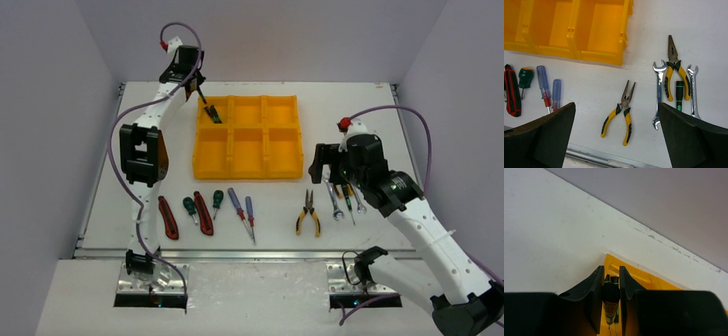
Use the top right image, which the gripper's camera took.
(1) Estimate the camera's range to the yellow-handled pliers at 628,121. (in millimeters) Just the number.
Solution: 342
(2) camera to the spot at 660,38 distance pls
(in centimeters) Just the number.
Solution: 35
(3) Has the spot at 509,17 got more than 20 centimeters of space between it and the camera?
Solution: yep
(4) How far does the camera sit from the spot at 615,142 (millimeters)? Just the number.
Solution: 358
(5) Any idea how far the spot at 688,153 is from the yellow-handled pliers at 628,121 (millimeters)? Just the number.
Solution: 259
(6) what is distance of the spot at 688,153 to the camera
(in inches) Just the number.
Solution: 3
